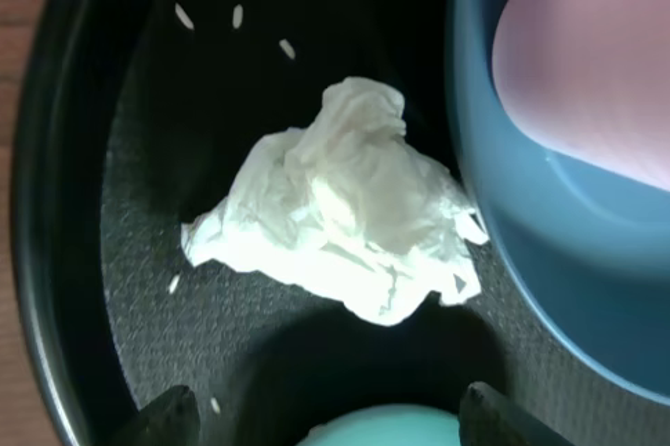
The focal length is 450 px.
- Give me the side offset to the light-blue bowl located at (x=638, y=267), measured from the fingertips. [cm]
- Right: 11.0 centimetres.
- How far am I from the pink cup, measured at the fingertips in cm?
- 8.2 centimetres.
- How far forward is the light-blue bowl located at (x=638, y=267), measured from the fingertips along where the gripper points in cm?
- 6.9 centimetres.
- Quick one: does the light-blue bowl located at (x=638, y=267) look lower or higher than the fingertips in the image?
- Higher.
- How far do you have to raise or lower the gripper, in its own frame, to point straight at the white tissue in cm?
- Up: 2.6 centimetres.
